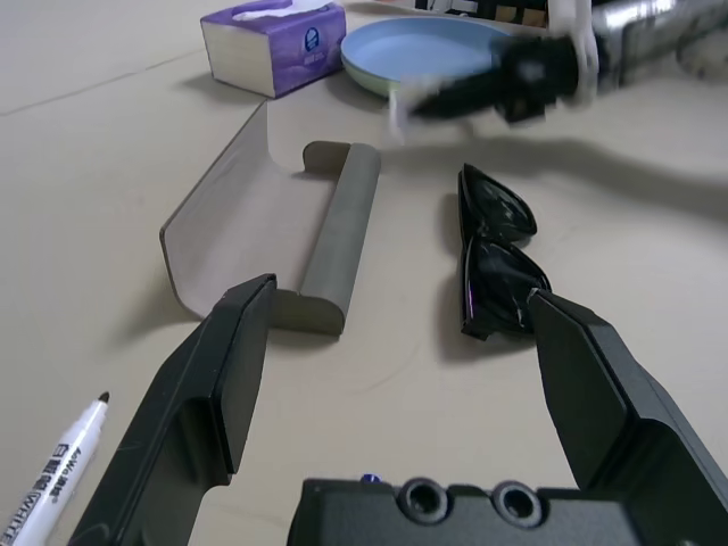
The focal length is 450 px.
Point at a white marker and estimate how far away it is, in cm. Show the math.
Location: (58, 478)
Edge pixels: (47, 464), (77, 483)
Apparent size = sqrt((77 - 47)**2 + (483 - 464)**2) = 36 px
Physical size ~ 1.3 cm
Depth = focal length * physical size / apparent size = 450 * 1.3 / 36 = 16.2 cm
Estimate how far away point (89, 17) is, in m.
0.609
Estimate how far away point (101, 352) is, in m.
0.221
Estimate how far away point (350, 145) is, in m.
0.321
